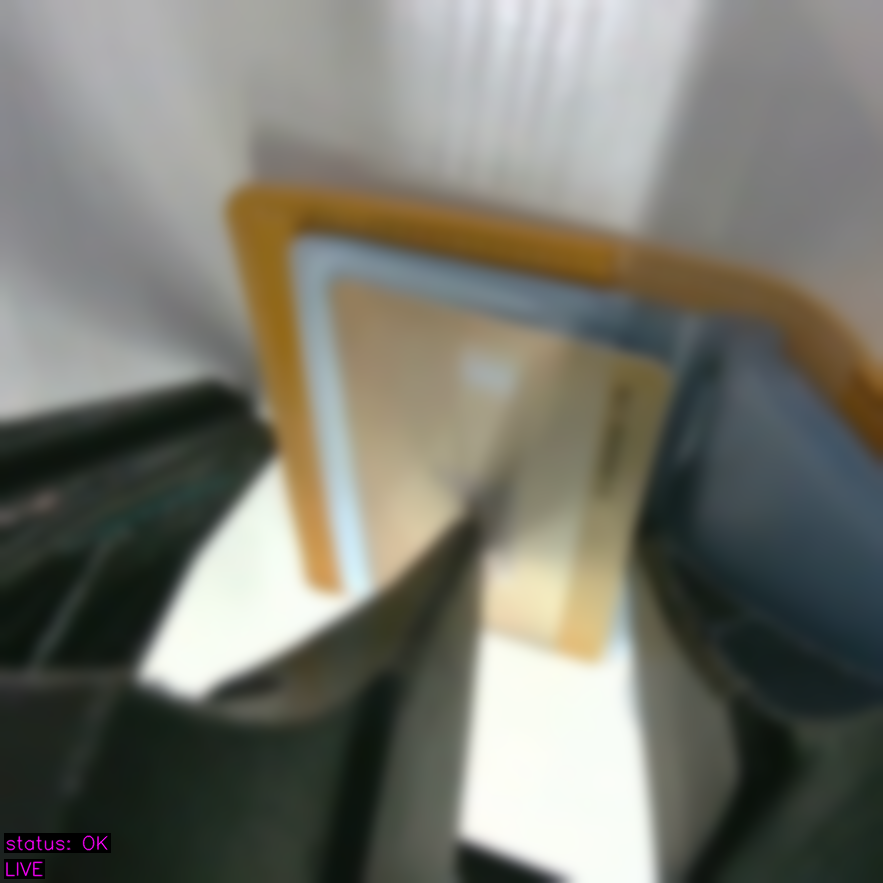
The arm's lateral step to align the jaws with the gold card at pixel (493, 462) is 1.0 centimeters to the left.
